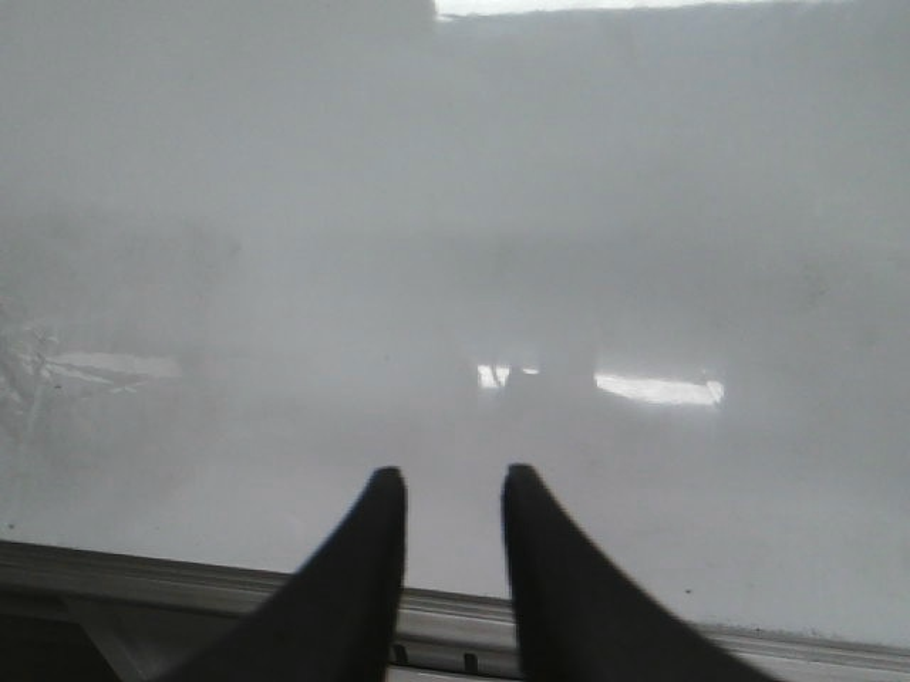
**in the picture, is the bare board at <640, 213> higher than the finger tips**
yes

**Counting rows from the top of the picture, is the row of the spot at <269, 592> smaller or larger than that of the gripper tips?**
larger

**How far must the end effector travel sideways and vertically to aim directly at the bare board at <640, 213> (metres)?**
right by 0.071 m / up by 0.017 m

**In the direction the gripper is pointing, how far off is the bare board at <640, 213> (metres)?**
roughly 0.169 m

